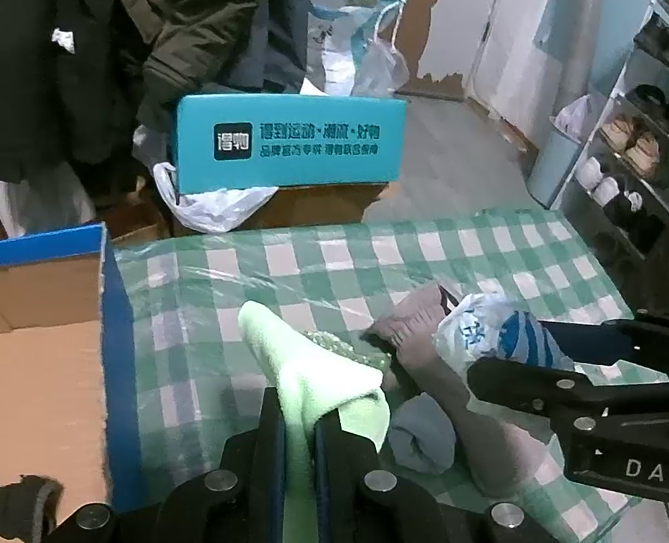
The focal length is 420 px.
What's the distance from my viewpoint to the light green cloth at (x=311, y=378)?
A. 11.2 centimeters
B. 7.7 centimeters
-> A
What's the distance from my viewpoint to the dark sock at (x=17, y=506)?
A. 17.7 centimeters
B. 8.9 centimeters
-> A
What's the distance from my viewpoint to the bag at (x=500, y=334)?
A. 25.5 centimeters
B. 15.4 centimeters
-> B
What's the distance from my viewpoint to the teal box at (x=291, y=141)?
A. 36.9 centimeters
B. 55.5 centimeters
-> B
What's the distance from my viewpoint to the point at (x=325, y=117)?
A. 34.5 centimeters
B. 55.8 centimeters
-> B
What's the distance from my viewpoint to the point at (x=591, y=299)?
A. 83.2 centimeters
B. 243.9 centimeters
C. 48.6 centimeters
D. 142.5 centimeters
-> C
